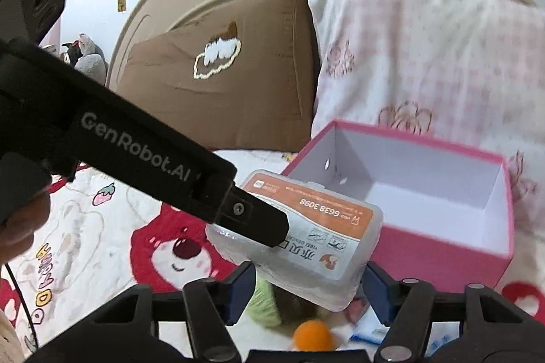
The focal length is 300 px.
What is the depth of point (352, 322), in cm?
31.5
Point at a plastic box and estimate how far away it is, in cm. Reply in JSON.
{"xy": [309, 239], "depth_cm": 13.3}
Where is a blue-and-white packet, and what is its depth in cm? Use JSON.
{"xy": [369, 333], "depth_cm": 28.5}
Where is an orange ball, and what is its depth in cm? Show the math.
Location: (313, 335)
Edge pixels: (292, 335), (335, 335)
Span in pixels = 335 - 292 = 43 px
True span ≈ 4.3 cm
Depth = focal length · true span / span in pixels = 300 · 4.3 / 43 = 30.0 cm
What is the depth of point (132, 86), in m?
0.67
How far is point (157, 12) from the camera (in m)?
0.70
